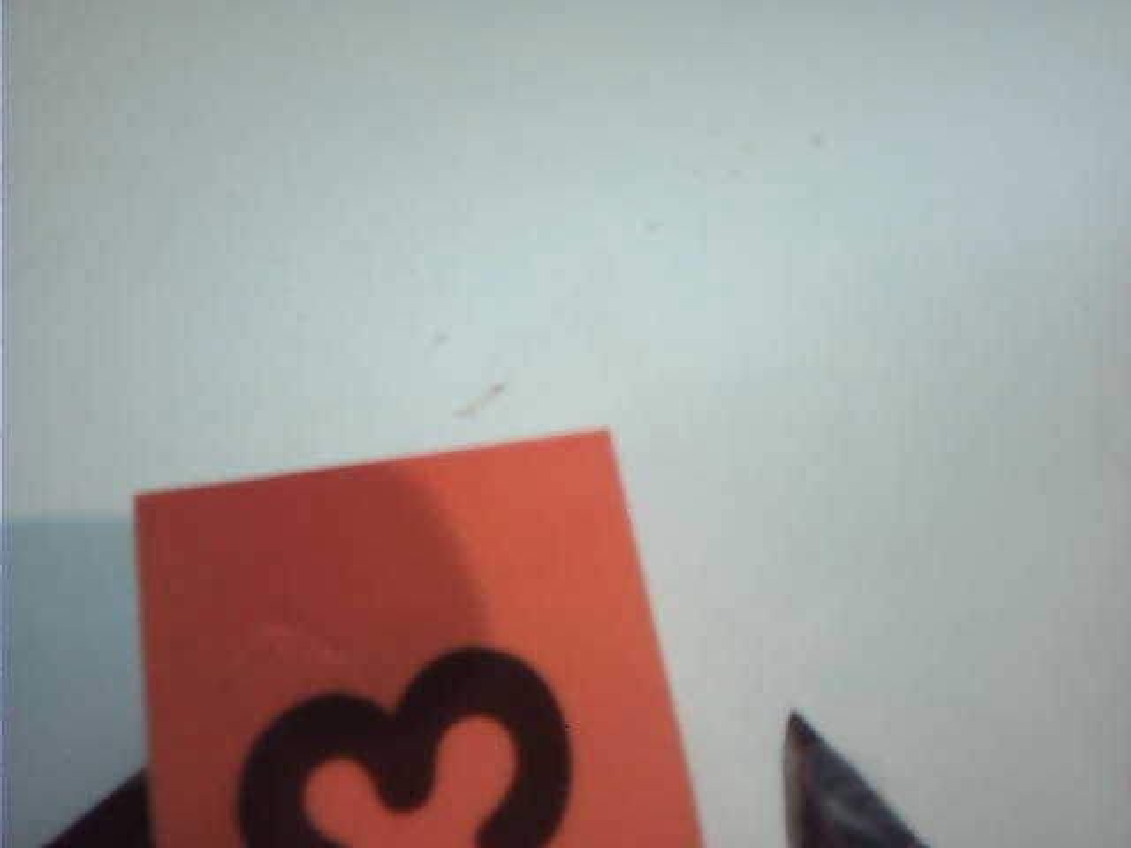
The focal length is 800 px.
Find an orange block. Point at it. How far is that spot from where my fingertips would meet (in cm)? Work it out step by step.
Where the fingertips would meet: pixel (502, 747), depth ~ 9.5 cm
Orange block: pixel (402, 652), depth ~ 8.0 cm
Forward = object depth - fingertip depth = 8.0 - 9.5 = -1.5 cm
Right of the fingertips ~ -0.9 cm
Down from the fingertips ~ -1.5 cm
Total distance = sqrt(forward**2 + right**2 + down**2) = sqrt((-1.5)**2 + (-0.9)**2 + (-1.5)**2) = 2.3 cm
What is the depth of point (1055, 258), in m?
0.244
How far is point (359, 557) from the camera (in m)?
0.083
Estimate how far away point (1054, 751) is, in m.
0.196
